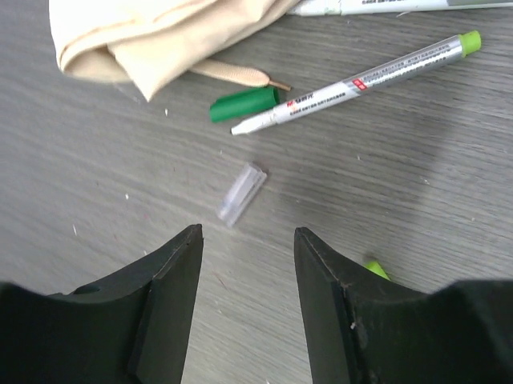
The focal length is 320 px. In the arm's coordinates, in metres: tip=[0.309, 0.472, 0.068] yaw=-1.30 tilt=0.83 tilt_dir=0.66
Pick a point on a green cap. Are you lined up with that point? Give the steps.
Green cap: at (244, 104)
Spot straight below the gripper: (279, 215)
Error right in the image ≈ -0.018 m
Error up in the image ≈ 0.067 m
Image right, in the arm's axes = (cos(yaw), sin(yaw)) = (cos(-1.30), sin(-1.30)) = (0.267, -0.964)
Image up, in the arm's axes = (-sin(yaw), cos(yaw)) = (0.964, 0.267)
Move = error right × image right + error up × image up = -0.018 × (0.267, -0.964) + 0.067 × (0.964, 0.267) = (0.060, 0.035) m
Target = tip + move = (0.309, 0.472) + (0.060, 0.035) = (0.369, 0.507) m
Length of the move = √(0.060² + 0.035²) = 0.069 m
Lined up (within 0.02 m)? 0.069 ≥ 0.02, so no
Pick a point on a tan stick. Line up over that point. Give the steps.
Tan stick: at (236, 74)
Spot straight below the gripper: (279, 215)
Error right in the image ≈ -0.025 m
Error up in the image ≈ 0.085 m
Image right, in the arm's axes = (cos(yaw), sin(yaw)) = (cos(-1.30), sin(-1.30)) = (0.267, -0.964)
Image up, in the arm's axes = (-sin(yaw), cos(yaw)) = (0.964, 0.267)
Move = error right × image right + error up × image up = -0.025 × (0.267, -0.964) + 0.085 × (0.964, 0.267) = (0.075, 0.047) m
Target = tip + move = (0.309, 0.472) + (0.075, 0.047) = (0.384, 0.519) m
Length of the move = √(0.075² + 0.047²) = 0.089 m
Lined up already (within 0.02 m)? 0.089 ≥ 0.02, so no
